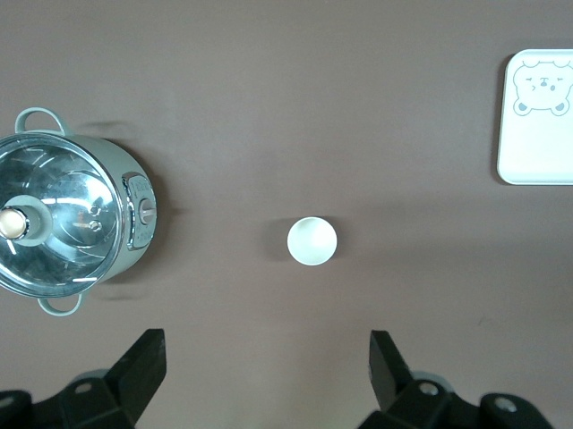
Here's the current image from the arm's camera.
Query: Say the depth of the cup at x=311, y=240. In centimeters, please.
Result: About 59 cm
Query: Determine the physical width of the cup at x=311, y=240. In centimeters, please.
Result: About 8 cm
